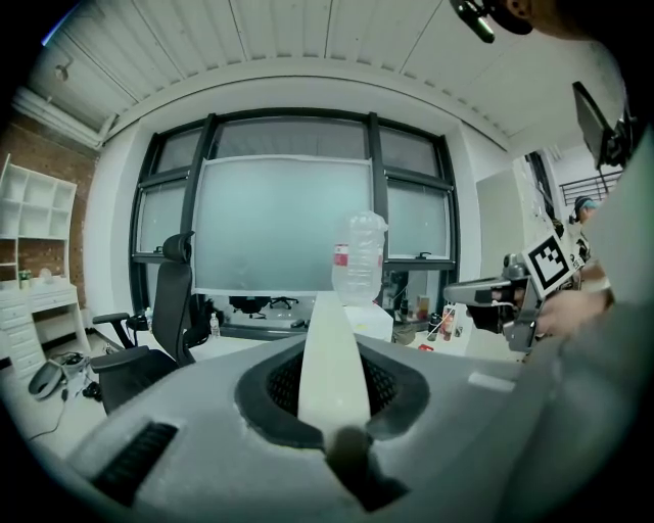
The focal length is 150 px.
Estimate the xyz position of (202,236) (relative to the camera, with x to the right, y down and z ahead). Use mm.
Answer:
(-1137, -200, 1175)

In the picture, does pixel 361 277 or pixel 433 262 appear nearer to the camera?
pixel 361 277

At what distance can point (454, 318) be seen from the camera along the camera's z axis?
1.12 metres

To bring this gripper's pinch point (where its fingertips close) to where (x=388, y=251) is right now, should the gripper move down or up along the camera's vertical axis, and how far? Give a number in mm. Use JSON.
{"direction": "up", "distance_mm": 112}

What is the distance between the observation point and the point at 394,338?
1115mm

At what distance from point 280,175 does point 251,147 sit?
479mm

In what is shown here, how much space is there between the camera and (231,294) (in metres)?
1.21

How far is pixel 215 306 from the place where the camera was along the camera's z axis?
129.4 cm

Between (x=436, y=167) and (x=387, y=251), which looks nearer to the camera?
(x=387, y=251)

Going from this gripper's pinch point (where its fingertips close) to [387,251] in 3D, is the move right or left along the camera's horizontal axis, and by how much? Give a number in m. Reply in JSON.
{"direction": "right", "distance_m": 0.512}

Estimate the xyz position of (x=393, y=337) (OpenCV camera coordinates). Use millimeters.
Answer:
(542, 649, 1119)

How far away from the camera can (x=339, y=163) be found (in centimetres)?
130.1

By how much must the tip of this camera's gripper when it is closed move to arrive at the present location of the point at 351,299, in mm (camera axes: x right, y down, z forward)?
(108, 153, 633)

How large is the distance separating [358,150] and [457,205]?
1.22 metres

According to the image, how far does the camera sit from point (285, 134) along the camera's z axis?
1.27 meters

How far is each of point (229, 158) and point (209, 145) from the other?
1.126 feet

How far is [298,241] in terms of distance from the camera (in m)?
1.27

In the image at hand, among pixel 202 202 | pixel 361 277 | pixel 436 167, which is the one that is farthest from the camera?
pixel 436 167

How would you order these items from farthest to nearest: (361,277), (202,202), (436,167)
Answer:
(436,167)
(202,202)
(361,277)

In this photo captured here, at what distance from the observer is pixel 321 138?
1.31 meters

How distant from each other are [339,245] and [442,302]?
1577 mm

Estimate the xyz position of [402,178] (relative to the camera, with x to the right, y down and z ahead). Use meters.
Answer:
(0.700, -0.754, 1.270)

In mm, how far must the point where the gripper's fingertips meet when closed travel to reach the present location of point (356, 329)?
609

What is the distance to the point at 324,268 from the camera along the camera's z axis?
51.32 inches

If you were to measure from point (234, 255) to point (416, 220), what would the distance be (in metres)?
1.71

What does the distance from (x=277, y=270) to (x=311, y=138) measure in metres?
1.32

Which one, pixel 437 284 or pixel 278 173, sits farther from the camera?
pixel 437 284
